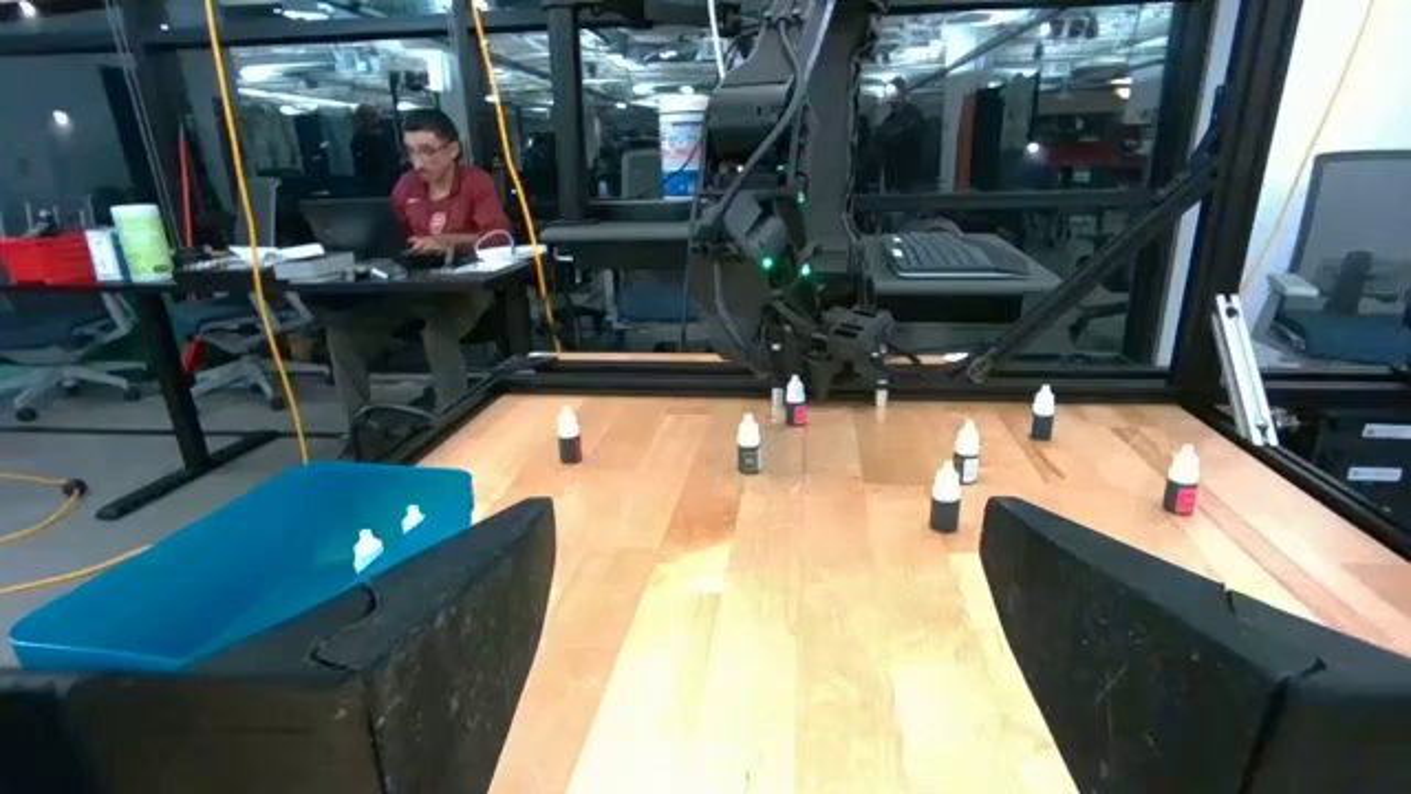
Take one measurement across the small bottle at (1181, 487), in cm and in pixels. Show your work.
Physical span ≈ 5.2 cm
Edge pixels: (1177, 515), (1189, 443)
Apparent span = √((1189 - 1177)² + (515 - 443)²) = 73 px
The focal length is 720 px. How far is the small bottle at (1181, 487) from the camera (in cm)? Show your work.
Distance = focal length × physical span / apparent span = 720 × 5.2 / 73 = 51.3 cm
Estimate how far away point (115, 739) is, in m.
0.038
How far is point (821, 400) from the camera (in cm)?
75.0
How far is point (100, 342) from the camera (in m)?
3.060
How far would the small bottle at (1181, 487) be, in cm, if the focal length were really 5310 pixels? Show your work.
Distance = focal length × physical span / apparent span = 5310 × 5.2 / 73 = 378.2 cm
